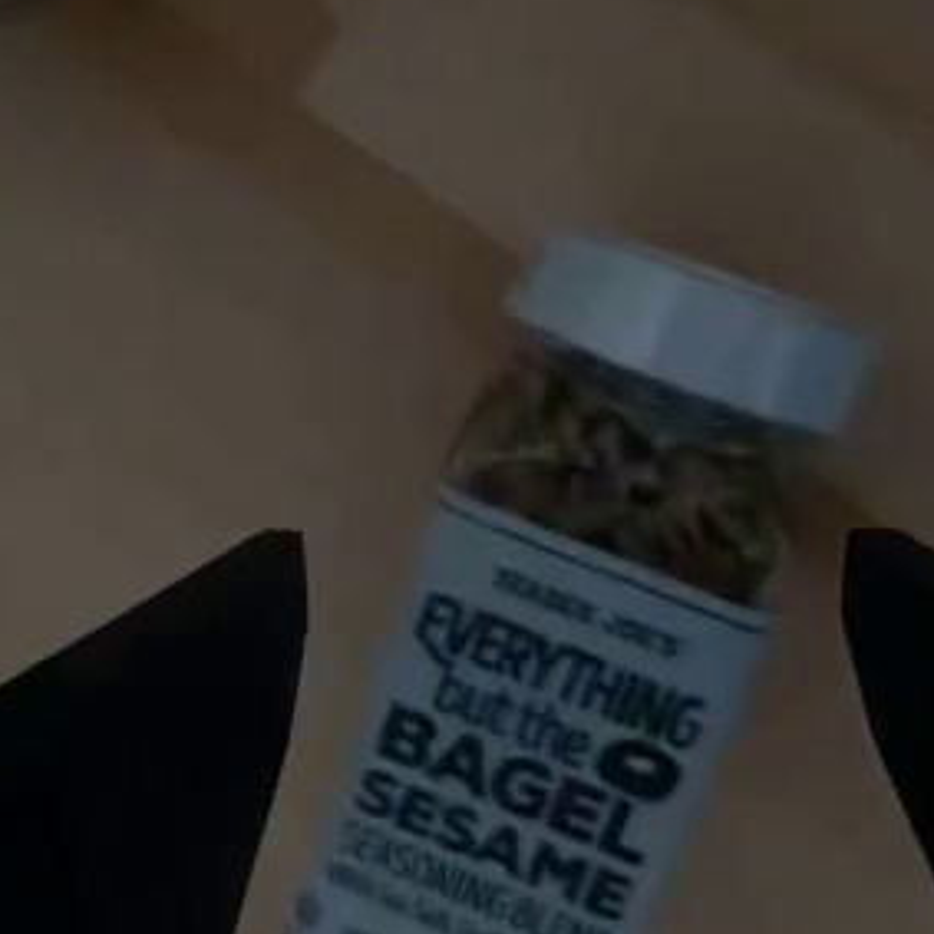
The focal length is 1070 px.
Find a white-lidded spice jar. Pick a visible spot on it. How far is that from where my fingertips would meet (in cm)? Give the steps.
Where the fingertips would meet: pixel (597, 580), depth ~ 11.0 cm
White-lidded spice jar: pixel (575, 645), depth ~ 12.5 cm
Ahead = object depth - fingertip depth = 12.5 - 11.0 = 1.5 cm
Right of the fingertips ~ -0.1 cm
Down from the fingertips ~ 1.0 cm
Straight-line distance = sqrt(ahead**2 + right**2 + down**2) = sqrt(1.5**2 + (-0.1)**2 + 1.0**2) = 1.8 cm
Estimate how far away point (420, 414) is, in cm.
16.7
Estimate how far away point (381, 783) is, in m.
0.131
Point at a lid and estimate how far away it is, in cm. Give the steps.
Pixel: (694, 328)
Edge pixels: (532, 269), (860, 389)
Size in the image = sqrt((860 - 532)**2 + (389 - 269)**2) = 349 px
Actual size ~ 4.1 cm
Depth = focal length * actual size / size in the image = 1070 * 4.1 / 349 = 12.6 cm
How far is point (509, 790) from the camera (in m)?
0.128
